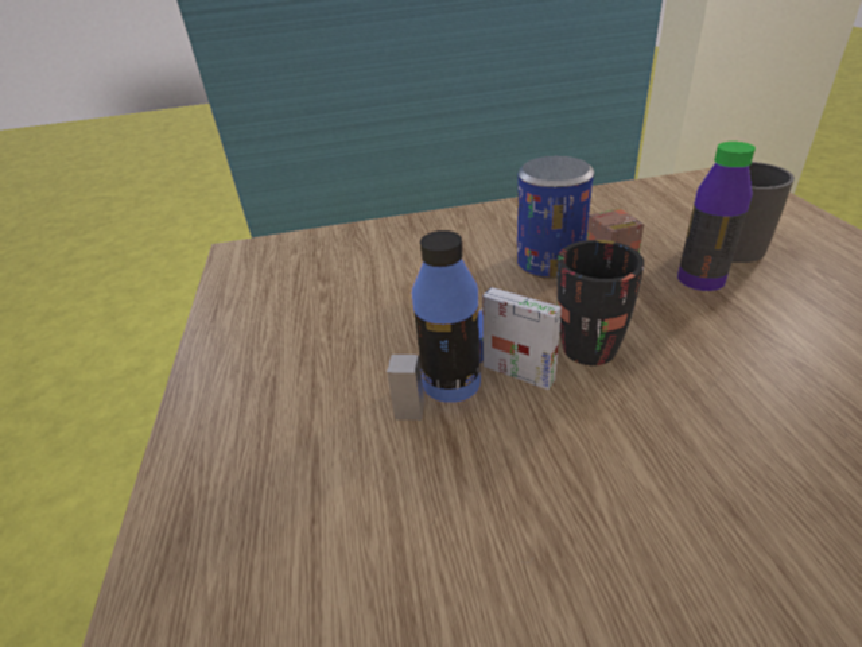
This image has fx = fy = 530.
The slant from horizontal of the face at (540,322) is 90°.
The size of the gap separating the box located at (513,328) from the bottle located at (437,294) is 8 mm.
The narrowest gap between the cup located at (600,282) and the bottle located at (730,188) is 114 mm.
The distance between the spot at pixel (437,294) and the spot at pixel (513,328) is 79 mm.
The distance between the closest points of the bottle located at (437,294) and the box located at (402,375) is 8 mm.
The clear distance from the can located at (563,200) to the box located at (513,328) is 139 mm.
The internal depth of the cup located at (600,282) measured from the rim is 83 mm.
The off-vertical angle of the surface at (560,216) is 0°.
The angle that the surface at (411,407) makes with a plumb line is 0°.
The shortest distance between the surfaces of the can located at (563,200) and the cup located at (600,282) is 82 mm.
